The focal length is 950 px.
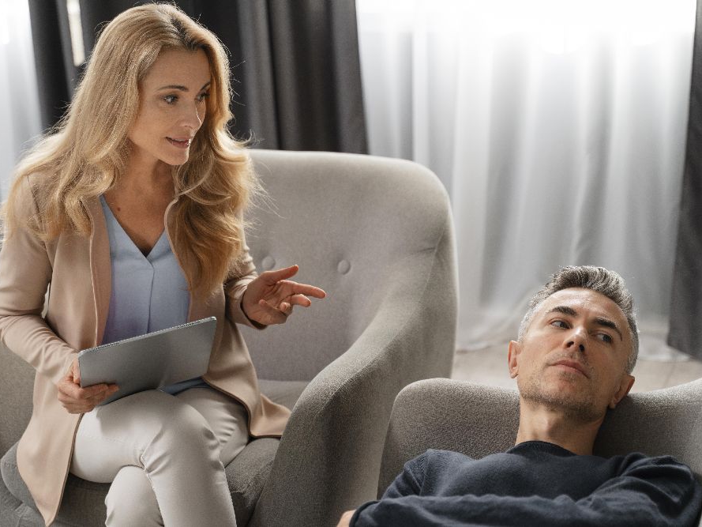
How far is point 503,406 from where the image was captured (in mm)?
1683

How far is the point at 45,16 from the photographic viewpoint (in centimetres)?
321

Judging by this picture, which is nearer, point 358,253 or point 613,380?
point 613,380

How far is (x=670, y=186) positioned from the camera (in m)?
3.03

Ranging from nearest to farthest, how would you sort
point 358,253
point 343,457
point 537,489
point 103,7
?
1. point 537,489
2. point 343,457
3. point 358,253
4. point 103,7

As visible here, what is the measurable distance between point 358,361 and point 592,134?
1578mm

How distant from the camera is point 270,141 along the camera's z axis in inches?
124

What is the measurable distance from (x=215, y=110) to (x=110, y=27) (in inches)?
10.4

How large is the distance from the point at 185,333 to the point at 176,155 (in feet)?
1.18

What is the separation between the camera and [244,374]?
6.56 feet

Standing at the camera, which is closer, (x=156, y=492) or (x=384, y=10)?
(x=156, y=492)

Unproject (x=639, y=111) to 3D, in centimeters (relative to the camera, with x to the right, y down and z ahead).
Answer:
(92, -48, 301)

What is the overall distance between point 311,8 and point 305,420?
174cm

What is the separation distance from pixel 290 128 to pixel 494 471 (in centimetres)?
186

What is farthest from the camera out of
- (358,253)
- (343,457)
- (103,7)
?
(103,7)

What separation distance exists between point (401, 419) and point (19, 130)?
2585mm

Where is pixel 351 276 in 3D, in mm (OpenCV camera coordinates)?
(2, 30, 2271)

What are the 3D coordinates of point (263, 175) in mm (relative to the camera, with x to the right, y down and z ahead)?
(-218, -218, 2356)

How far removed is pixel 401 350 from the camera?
6.29 ft

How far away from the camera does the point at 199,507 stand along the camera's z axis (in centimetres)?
163

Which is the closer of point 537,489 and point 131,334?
point 537,489

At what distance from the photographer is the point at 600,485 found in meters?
1.44

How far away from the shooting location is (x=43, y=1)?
3.18 metres
